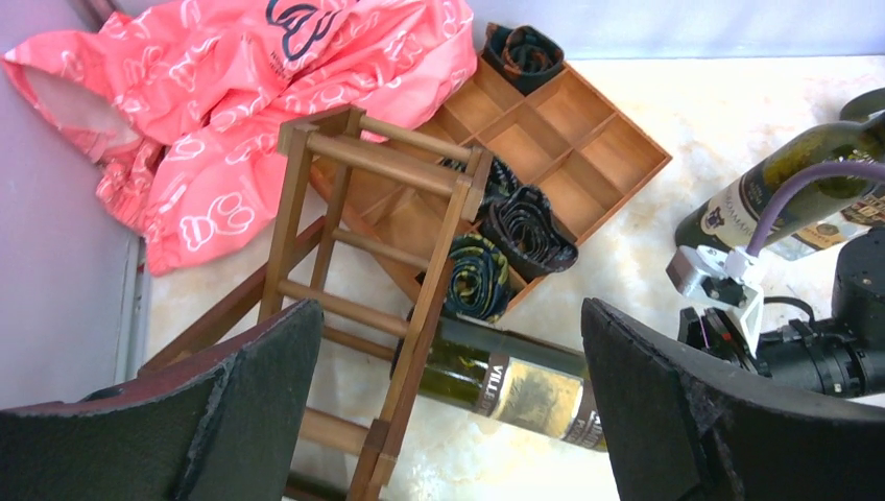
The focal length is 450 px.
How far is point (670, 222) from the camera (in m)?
0.564
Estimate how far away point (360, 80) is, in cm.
46.8
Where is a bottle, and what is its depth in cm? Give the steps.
Position in the image: (502, 375)
Edge pixels: (510, 424), (537, 340)
Span in the image = √((537 - 510)² + (424 - 340)²) = 88 px
Physical span ≈ 7.0 cm
Distance from the camera = focal length × physical span / span in the image = 450 × 7.0 / 88 = 35.8 cm
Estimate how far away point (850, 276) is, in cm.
27.7
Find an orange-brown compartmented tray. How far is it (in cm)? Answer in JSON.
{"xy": [576, 150], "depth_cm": 52.9}
